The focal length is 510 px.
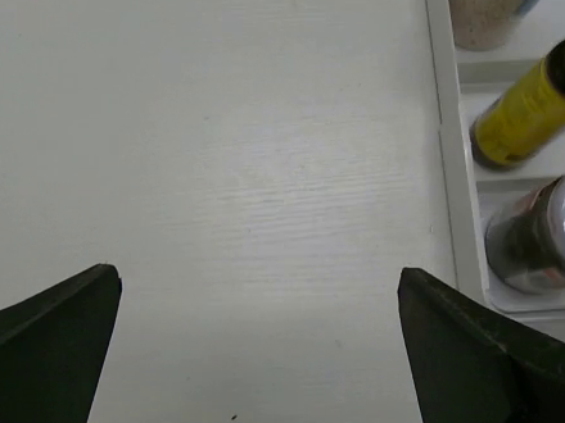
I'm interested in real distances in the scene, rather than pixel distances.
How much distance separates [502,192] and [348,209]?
10.4 centimetres

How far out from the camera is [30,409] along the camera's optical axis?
0.10 m

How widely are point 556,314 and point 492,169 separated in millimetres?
102

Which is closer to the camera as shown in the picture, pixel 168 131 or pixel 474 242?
pixel 474 242

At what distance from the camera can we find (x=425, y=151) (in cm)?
35.2

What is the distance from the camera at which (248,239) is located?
33.7 cm

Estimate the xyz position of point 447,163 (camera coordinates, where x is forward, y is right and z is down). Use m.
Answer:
(0.340, 0.111, -0.032)

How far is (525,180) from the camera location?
1.125 feet

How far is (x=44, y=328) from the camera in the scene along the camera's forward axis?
0.337ft

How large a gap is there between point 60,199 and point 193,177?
9.2cm

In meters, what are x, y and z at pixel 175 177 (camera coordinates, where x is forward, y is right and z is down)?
(0.346, -0.073, -0.023)

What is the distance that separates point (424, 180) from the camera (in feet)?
1.14

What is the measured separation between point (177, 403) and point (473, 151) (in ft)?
0.84

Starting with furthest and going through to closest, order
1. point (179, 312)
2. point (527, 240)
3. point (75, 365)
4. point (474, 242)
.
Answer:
point (179, 312), point (474, 242), point (527, 240), point (75, 365)

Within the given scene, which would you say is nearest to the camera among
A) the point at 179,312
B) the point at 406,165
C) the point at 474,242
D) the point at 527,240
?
the point at 527,240

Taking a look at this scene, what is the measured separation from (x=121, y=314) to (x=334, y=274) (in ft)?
0.47

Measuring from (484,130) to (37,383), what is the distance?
0.30m

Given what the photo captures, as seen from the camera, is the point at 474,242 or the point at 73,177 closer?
the point at 474,242

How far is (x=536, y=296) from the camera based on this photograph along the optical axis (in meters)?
0.32

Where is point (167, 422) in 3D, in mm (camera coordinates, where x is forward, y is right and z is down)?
(313, -72, 133)

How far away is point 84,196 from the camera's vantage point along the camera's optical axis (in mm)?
342

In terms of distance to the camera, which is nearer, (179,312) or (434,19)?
(179,312)

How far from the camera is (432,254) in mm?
337
